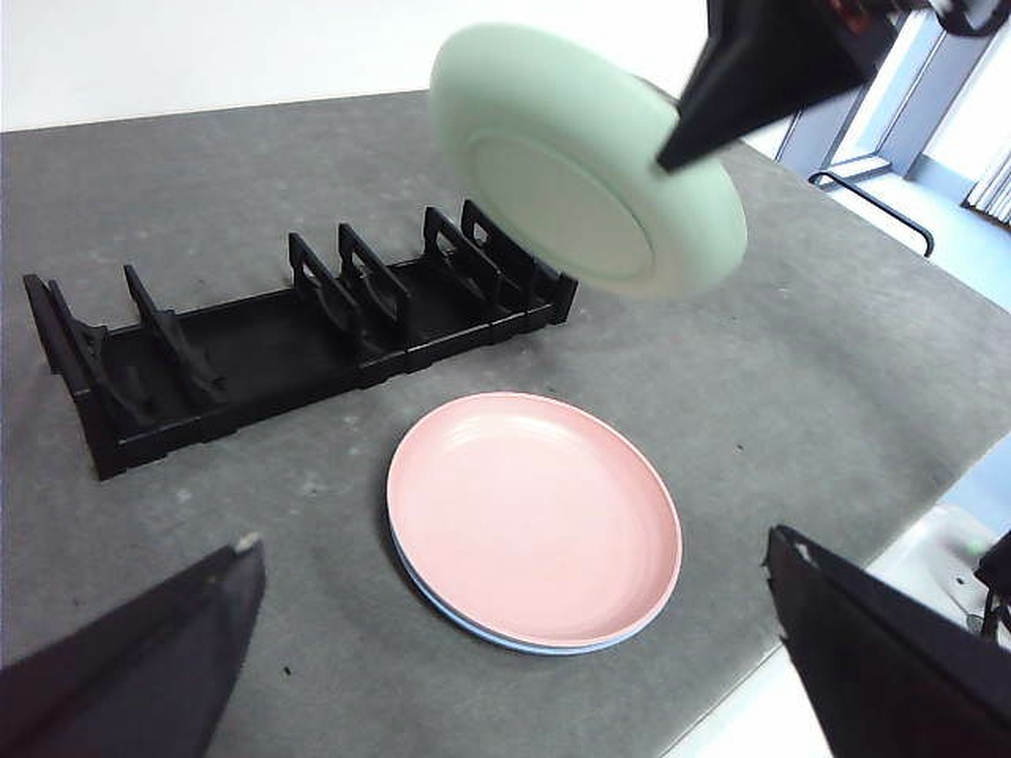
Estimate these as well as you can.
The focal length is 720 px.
Operator: Is the pink plate at 534,518 narrow enough for the robot's fingers, which open to 10 centimeters?
Options: Yes | No
Robot: No
Operator: To place the pink plate at 534,518 at the rack at 300,338, which direction across the image would it travel, left or right?
Options: left | right
Robot: left
Operator: The rack at 300,338 stays where it is. Does the pink plate at 534,518 need to move up or down in the image to get there?
Options: down | up
Robot: up
